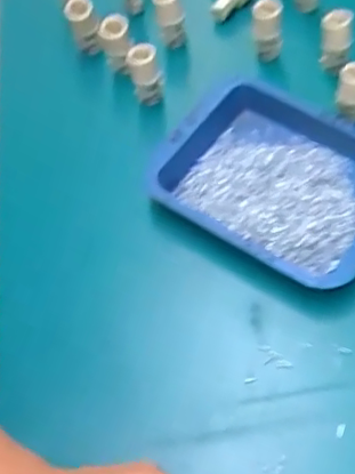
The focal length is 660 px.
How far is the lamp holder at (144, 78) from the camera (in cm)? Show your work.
Edge pixels: (138, 43), (152, 105)
Real span ≈ 4.6 cm
Span in pixels = √((152 - 138)² + (105 - 43)²) = 64 px
Depth = focal length × real span / span in pixels = 660 × 4.6 / 64 = 47.4 cm
